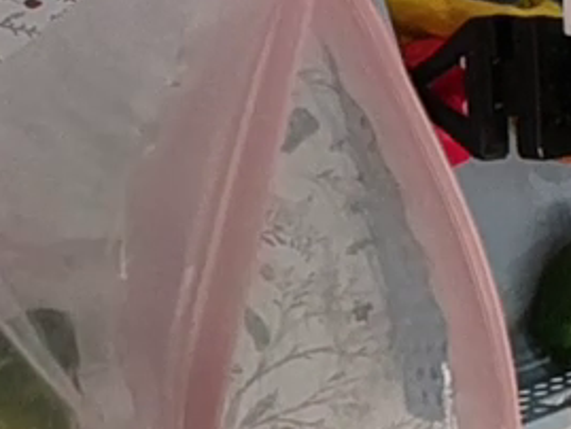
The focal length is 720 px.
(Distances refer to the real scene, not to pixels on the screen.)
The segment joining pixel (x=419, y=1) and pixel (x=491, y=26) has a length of 11 centimetres.
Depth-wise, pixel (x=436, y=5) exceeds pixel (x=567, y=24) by 10 centimetres.
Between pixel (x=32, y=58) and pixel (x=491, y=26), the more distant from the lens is pixel (x=32, y=58).
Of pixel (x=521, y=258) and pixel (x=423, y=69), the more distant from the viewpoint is pixel (x=521, y=258).
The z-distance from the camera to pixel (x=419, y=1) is 41 centimetres.
